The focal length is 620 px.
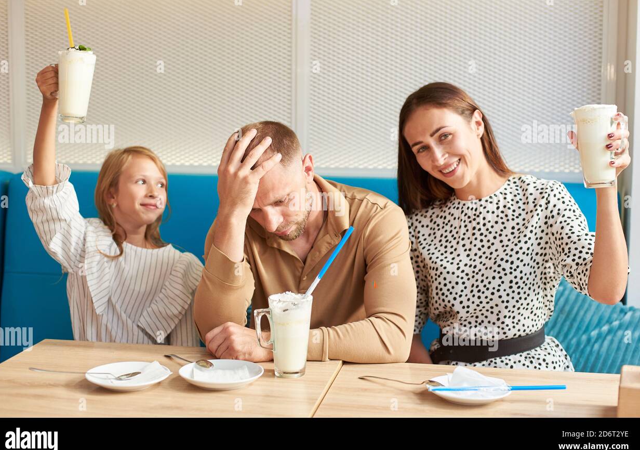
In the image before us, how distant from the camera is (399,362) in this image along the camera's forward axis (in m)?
1.30

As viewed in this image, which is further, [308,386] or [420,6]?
[420,6]

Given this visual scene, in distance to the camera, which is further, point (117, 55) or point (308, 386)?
point (117, 55)

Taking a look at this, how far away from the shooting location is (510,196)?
5.65 ft

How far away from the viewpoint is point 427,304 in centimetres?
183

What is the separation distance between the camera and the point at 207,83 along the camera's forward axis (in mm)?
2441

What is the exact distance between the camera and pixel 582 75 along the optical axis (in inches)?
87.7

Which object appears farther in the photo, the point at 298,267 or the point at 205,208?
the point at 205,208

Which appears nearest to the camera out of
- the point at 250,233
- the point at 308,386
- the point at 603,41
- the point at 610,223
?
the point at 308,386

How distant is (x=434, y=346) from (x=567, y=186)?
2.52 feet

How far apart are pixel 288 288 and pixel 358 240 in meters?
0.22

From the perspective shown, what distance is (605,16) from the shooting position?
2196 mm

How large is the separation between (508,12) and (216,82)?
3.69ft

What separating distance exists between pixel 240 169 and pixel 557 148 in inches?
55.2

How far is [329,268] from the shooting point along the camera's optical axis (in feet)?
5.19

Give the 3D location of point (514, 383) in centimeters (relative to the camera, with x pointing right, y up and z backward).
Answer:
(35, -29, -113)

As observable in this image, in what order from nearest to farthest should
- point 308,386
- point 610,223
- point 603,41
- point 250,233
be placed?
point 308,386
point 610,223
point 250,233
point 603,41

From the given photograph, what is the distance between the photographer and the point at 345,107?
2.37m

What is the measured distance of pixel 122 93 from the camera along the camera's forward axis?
2.51 meters

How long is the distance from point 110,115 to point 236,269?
56.6 inches

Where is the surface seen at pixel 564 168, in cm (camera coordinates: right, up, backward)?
(90, 21, -229)

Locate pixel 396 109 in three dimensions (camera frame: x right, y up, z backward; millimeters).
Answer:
(289, 434, -2342)

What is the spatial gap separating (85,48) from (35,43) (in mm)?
1233
